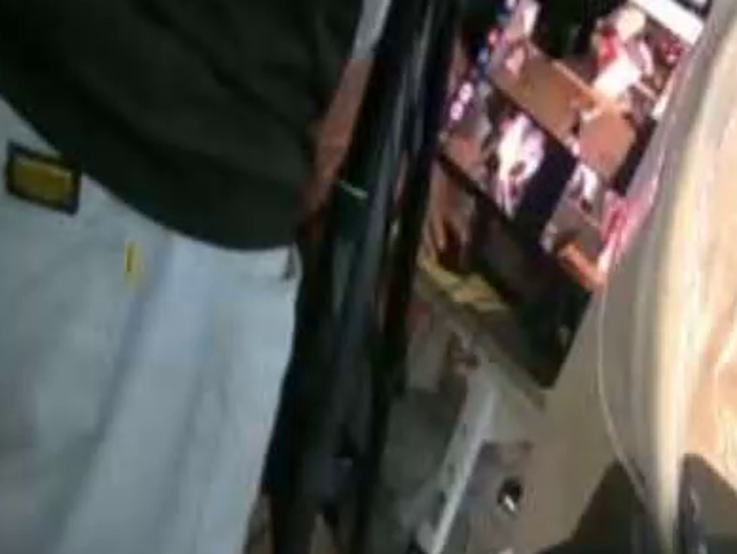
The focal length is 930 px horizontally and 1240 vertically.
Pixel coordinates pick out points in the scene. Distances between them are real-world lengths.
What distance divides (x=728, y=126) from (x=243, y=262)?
0.588 metres

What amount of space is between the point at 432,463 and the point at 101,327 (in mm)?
864

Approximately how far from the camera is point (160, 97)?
66.0 centimetres

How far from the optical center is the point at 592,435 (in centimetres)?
15.2

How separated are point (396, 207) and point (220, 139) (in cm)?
25.8

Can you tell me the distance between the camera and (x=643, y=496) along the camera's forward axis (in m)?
0.132

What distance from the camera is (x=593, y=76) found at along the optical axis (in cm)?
129.4

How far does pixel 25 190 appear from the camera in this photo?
0.667 m

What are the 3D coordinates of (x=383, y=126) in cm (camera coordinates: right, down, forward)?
(1.7, -9.9, 87.5)

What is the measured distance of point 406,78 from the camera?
85.4cm

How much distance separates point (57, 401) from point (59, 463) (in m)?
0.041

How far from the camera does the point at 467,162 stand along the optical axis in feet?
4.599

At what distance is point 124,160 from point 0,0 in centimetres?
9.6

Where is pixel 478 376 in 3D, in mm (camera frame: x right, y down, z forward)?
(167, 114, 1413)

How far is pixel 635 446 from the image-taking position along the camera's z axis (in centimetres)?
13.7

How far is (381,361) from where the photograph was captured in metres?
1.113

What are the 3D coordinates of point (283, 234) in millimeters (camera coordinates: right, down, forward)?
(-61, -22, 749)

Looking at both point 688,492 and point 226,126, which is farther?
point 226,126

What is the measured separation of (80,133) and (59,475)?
0.187 meters
